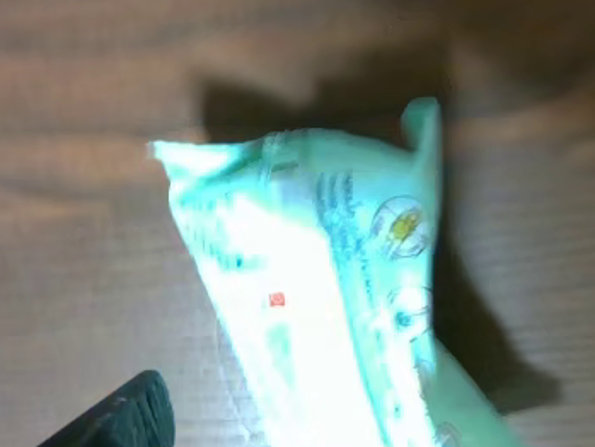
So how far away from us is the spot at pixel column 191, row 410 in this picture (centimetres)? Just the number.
19.3
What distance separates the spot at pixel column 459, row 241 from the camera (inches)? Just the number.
6.0
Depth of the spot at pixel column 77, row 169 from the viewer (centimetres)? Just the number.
17.8
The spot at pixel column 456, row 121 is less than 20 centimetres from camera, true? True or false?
True.
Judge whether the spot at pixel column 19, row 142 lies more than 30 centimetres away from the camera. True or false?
False.
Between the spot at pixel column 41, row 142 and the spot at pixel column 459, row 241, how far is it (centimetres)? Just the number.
12.9
